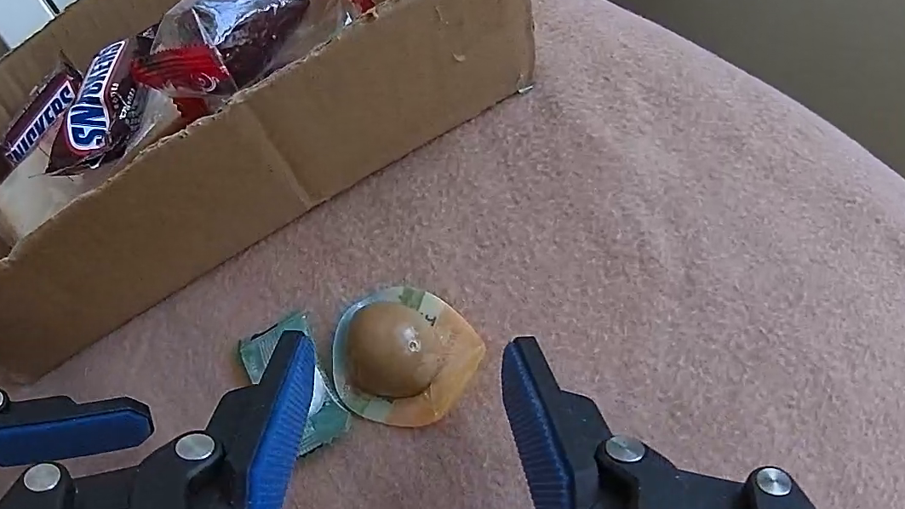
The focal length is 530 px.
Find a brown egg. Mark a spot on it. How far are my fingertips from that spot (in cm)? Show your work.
Where the fingertips would meet: pixel (404, 359), depth ≈ 12.9 cm
Brown egg: pixel (395, 355), depth ≈ 13.7 cm
Forward = object depth − fingertip depth = 13.7 − 12.9 = 0.8 cm
Right of the fingertips ≈ -0.2 cm
Down from the fingertips ≈ 0.1 cm
Straight-line distance = √(forward² + right² + down²) = √(0.8² + (-0.2)² + 0.1²) = 0.8 cm
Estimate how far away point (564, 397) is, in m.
0.09
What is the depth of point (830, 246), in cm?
12.9
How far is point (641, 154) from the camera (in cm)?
16.6
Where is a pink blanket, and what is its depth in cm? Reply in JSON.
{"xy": [712, 266], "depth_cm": 13.9}
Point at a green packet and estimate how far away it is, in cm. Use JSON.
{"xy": [329, 420], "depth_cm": 13.9}
